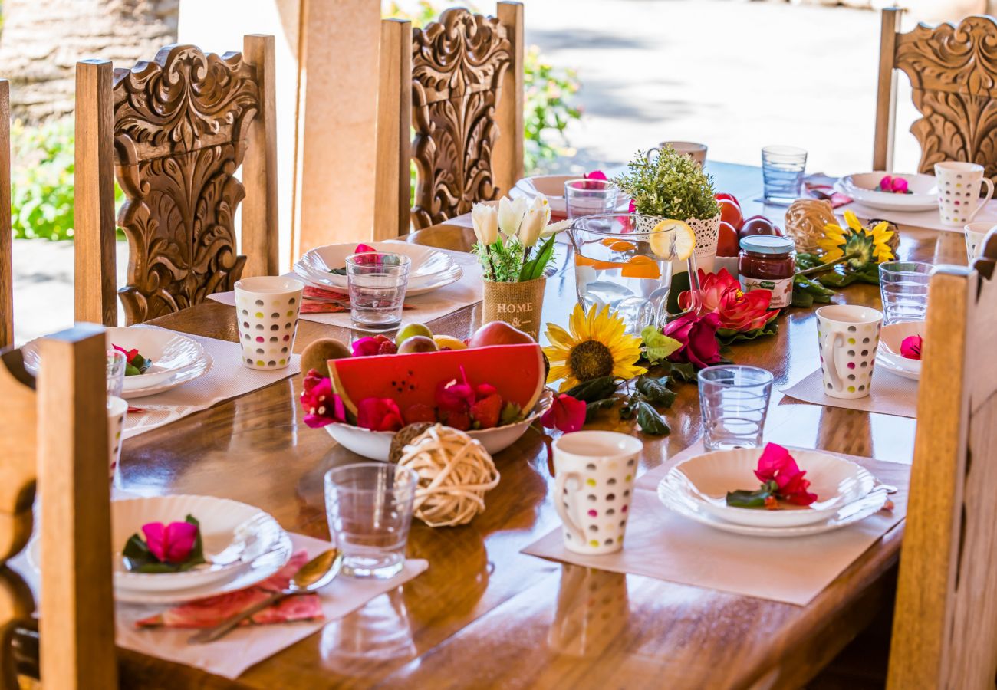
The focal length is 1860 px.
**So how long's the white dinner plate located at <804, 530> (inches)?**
approximately 9.9 inches

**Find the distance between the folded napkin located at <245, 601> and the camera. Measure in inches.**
approximately 75.3 inches

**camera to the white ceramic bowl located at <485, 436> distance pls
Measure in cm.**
approximately 226.9 centimetres

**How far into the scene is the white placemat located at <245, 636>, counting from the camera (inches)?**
approximately 73.3 inches

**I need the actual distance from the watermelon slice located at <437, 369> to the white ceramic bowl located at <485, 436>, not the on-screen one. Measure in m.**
approximately 0.111 metres

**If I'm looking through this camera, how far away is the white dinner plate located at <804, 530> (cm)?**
approximately 207.8 centimetres

